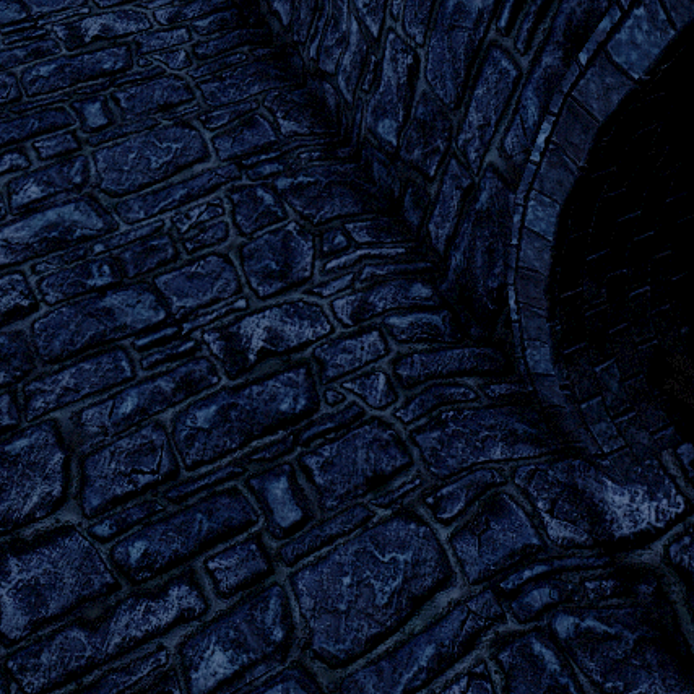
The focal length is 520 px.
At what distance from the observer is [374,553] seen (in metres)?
2.91

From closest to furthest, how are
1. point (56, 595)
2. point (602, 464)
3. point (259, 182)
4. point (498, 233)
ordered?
point (56, 595), point (602, 464), point (498, 233), point (259, 182)

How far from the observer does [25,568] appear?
258cm

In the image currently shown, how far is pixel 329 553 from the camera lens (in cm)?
287

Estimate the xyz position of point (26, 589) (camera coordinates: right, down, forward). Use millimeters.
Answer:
(-1716, 1300, 2533)

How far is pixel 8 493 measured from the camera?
2746 mm

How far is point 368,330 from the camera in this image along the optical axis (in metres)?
3.61

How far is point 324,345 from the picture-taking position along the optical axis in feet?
11.5

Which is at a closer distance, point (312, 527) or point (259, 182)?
point (312, 527)

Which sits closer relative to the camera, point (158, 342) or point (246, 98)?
point (158, 342)

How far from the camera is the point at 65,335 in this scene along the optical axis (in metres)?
3.26

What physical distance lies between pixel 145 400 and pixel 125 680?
5.05 ft

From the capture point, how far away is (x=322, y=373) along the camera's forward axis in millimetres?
3406

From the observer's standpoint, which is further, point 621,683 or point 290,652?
point 621,683

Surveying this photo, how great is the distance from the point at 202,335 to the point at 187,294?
34 centimetres

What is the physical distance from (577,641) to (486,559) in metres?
0.61

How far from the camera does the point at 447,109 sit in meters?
3.34

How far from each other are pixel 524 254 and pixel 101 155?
10.6 ft

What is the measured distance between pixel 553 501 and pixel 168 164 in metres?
3.64

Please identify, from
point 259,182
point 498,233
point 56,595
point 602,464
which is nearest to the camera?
point 56,595

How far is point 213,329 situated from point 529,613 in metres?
2.54

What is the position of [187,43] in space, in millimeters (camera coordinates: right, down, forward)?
(-1459, -2723, 4784)

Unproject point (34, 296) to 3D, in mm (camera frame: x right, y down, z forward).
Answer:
(-2127, -338, 3365)
